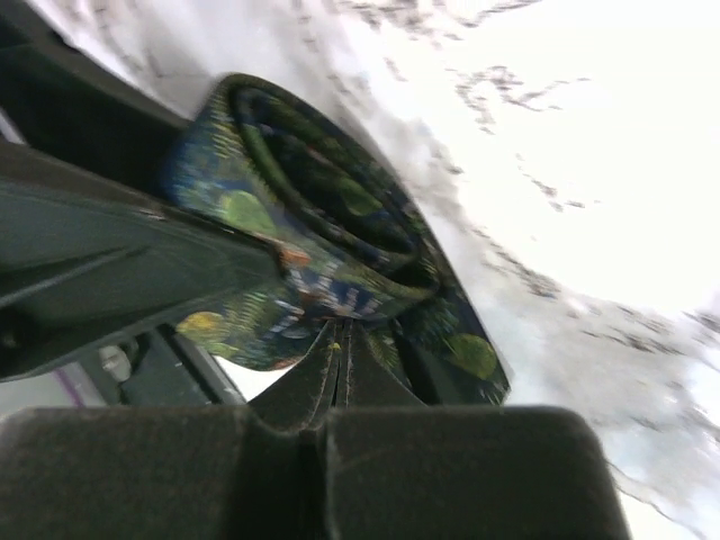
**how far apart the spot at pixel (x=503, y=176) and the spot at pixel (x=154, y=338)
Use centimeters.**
24.0 centimeters

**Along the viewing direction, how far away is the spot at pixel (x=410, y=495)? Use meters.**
0.029 meters

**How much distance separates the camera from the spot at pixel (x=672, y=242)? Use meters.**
0.114 meters

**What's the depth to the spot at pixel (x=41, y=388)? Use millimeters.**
399 millimeters

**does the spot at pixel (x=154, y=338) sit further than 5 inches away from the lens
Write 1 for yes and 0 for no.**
1

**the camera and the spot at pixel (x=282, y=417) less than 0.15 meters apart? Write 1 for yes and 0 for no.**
1

